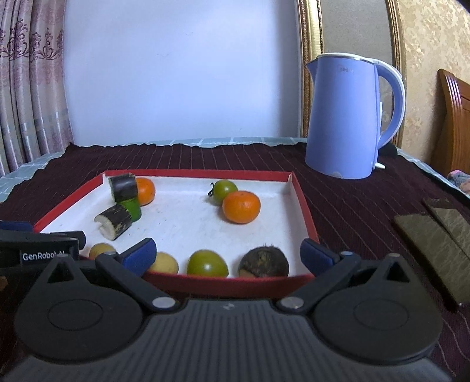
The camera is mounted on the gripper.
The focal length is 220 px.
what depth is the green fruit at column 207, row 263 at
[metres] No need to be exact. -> About 0.16 metres from the camera.
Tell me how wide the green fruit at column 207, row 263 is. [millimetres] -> Best guess: 32 millimetres.
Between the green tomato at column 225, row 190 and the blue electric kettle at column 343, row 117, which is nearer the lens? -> The green tomato, it seems.
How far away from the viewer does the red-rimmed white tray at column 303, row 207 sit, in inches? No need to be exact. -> Roughly 9 inches from the viewpoint.
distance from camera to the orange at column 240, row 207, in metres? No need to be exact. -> It's about 0.24 metres away.
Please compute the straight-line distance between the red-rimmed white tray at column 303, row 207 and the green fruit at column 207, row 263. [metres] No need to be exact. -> It comes to 0.13 metres.
